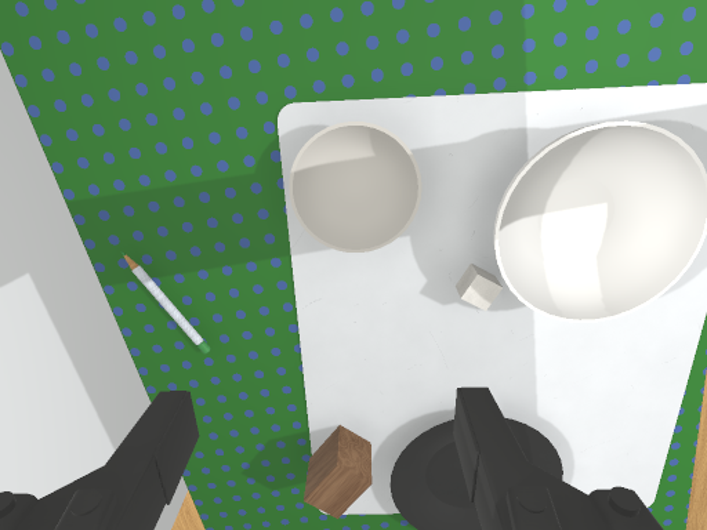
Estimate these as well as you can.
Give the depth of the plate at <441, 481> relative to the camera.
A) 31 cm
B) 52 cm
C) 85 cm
B) 52 cm
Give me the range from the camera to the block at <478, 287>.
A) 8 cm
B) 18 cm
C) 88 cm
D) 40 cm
D) 40 cm
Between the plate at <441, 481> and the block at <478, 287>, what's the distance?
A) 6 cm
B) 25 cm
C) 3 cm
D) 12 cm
B) 25 cm
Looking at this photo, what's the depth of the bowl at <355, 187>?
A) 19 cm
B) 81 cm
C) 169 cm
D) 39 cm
D) 39 cm
